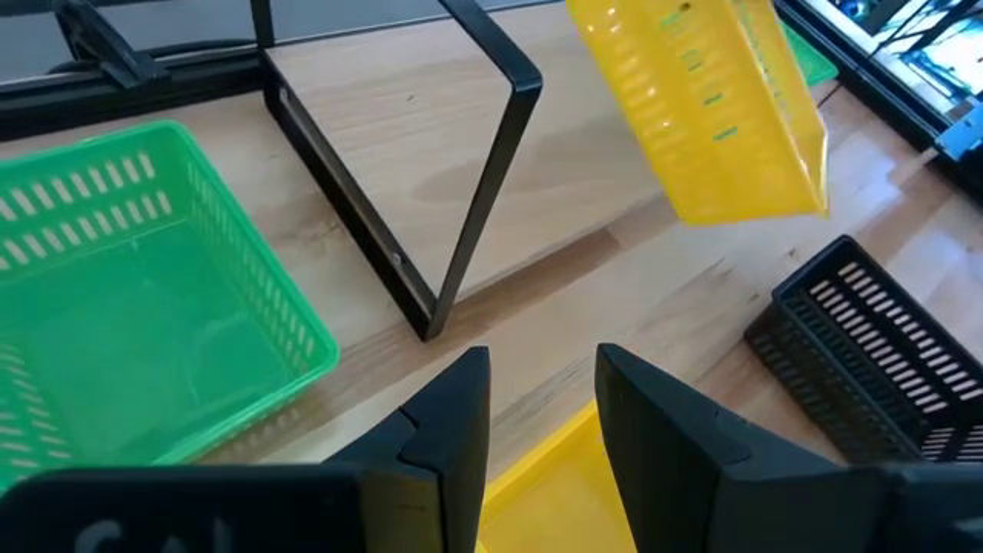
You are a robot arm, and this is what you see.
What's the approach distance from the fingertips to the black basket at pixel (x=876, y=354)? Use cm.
about 23 centimetres
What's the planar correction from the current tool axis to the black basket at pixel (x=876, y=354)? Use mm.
right 274 millimetres, then down 122 millimetres
